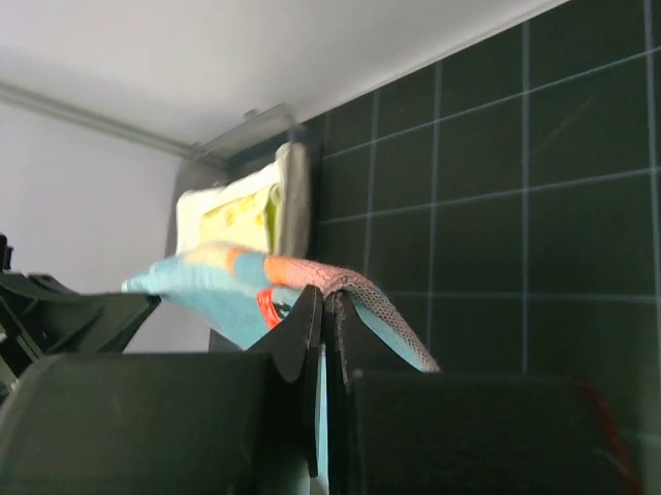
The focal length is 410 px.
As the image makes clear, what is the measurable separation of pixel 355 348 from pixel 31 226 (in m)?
0.814

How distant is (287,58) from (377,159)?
0.619 feet

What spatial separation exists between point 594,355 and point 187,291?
330mm

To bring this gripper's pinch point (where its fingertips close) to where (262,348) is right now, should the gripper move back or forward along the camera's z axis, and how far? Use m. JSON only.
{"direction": "back", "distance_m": 0.062}

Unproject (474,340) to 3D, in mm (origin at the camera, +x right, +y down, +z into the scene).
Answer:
(148, 97, 418)

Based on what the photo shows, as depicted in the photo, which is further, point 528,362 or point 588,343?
point 528,362

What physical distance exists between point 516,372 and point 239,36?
1.680 feet

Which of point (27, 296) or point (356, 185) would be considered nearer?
point (27, 296)

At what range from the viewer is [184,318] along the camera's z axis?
2.842 feet

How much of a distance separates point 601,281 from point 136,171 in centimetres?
82.2

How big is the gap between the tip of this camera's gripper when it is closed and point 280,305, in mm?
20

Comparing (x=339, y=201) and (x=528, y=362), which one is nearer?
(x=528, y=362)

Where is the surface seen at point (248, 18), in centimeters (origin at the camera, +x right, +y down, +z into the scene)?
(-10.1, -27.8, 48.6)

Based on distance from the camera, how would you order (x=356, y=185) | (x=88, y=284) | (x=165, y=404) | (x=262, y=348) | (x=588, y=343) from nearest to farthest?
(x=165, y=404) < (x=262, y=348) < (x=588, y=343) < (x=356, y=185) < (x=88, y=284)

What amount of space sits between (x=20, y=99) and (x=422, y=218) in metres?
0.709

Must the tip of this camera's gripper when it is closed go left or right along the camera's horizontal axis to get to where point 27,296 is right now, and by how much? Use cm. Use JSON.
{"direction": "left", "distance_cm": 22.4}

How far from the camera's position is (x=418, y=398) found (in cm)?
3.4

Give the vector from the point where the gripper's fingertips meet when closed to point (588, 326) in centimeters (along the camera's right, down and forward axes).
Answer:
(22.3, 5.0, 19.6)

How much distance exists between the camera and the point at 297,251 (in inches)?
23.60

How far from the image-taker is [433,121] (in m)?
0.498

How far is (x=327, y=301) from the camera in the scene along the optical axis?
0.127m

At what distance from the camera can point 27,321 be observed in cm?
29.6

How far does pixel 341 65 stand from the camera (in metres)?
0.566

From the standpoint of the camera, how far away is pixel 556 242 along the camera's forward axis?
0.374m

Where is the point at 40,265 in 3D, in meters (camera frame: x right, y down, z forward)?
(-0.515, 0.033, 0.708)

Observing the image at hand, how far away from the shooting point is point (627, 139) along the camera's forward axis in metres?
0.343

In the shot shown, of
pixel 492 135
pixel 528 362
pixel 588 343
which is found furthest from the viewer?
pixel 492 135
